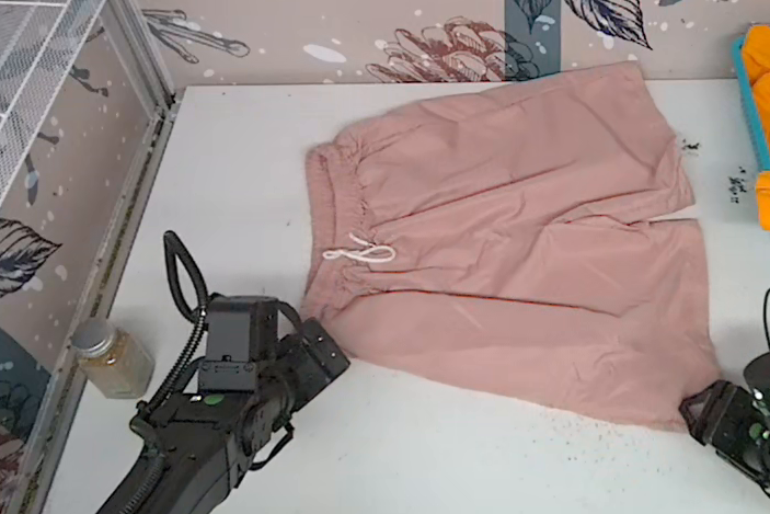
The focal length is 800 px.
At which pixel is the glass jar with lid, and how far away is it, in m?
(105, 353), 0.851 m
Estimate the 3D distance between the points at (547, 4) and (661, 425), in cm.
60.4
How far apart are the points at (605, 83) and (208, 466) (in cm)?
81.4
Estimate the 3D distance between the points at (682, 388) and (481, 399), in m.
0.228
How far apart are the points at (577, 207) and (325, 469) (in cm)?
44.0
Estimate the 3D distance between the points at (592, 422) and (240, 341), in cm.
41.1
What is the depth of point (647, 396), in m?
0.882
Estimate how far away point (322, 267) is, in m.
0.991
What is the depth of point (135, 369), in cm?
87.5
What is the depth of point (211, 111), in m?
1.224
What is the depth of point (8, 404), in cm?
90.6
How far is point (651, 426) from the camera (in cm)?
88.7
